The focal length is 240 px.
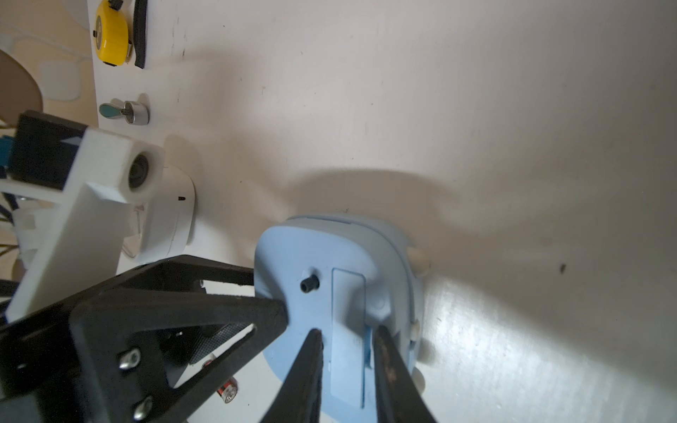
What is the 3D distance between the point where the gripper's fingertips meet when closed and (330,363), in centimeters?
2.4

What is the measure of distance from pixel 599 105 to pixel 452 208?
0.057 meters

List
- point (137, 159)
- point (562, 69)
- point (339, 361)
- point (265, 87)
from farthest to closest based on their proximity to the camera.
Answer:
point (265, 87) → point (137, 159) → point (339, 361) → point (562, 69)

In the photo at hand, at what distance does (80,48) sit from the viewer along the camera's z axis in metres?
0.429

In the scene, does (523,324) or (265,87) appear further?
(265,87)

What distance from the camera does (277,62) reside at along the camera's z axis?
15.3 cm

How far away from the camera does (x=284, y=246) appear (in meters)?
0.119

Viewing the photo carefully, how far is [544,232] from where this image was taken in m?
0.093

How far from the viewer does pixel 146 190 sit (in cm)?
13.5

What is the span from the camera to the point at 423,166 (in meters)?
0.112

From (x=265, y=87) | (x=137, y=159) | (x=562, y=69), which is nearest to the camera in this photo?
(x=562, y=69)

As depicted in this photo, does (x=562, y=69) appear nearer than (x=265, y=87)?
Yes

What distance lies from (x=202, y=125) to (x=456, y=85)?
0.209 m

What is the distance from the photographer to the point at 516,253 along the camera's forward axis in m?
0.098

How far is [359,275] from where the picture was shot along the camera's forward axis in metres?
0.097

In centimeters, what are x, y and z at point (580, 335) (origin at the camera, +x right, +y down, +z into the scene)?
(9.1, 4.6, 9.1)

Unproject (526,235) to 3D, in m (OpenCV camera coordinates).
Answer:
(0.074, 0.011, 0.096)

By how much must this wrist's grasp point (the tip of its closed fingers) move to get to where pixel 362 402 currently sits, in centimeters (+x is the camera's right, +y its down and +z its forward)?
(0.7, 2.8, 0.8)

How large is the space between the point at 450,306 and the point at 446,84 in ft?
0.315

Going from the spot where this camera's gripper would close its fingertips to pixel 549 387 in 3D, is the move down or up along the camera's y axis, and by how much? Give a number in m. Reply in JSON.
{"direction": "down", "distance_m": 0.019}

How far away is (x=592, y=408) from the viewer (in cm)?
9.1

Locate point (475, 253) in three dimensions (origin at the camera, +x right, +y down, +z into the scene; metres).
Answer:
(0.059, 0.019, 0.106)

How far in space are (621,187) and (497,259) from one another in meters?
0.045

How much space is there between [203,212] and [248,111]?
0.108 m

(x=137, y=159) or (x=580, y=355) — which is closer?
(x=580, y=355)

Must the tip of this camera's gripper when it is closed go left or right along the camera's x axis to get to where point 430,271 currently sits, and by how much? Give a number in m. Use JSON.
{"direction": "right", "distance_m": 0.042}

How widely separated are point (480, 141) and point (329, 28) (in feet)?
0.322
